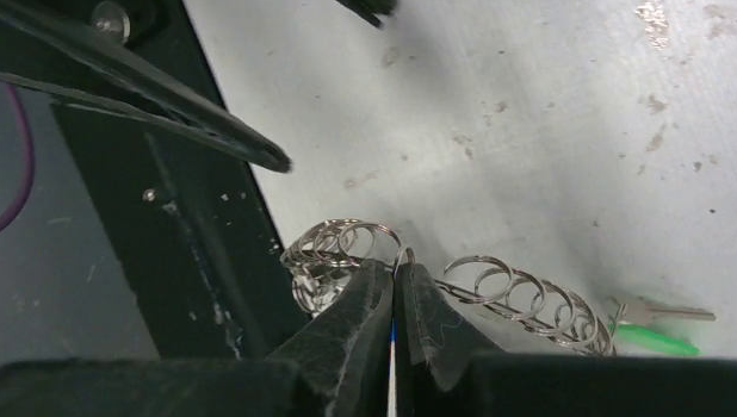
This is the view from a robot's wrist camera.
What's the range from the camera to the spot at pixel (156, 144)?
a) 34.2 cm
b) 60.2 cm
a
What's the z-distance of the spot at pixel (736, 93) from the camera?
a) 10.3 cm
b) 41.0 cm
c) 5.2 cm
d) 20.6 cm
d
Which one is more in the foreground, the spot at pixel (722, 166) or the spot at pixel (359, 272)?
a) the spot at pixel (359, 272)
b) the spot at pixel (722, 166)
a
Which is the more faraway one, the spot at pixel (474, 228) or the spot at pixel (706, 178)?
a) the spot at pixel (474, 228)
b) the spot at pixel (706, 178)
a
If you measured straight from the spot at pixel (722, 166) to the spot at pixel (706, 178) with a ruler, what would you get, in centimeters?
0.8 cm
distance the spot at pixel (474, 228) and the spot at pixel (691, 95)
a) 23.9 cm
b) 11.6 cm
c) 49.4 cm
b
